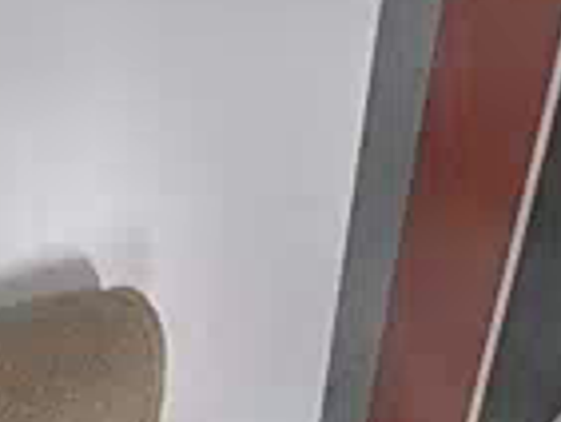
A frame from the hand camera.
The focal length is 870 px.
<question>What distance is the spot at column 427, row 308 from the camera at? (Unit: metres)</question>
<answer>The depth is 2.774 m.</answer>
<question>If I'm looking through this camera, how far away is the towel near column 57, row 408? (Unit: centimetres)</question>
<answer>32.1 cm.</answer>
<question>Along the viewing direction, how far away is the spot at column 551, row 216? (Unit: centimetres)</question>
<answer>It's about 336.4 cm away.</answer>
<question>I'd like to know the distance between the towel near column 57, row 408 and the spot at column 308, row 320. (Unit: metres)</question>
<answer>Roughly 0.217 m in a straight line.</answer>
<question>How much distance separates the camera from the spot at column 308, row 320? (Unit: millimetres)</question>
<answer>The camera is 514 mm from the spot at column 308, row 320.</answer>
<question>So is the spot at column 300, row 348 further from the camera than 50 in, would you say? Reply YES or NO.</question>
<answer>NO</answer>
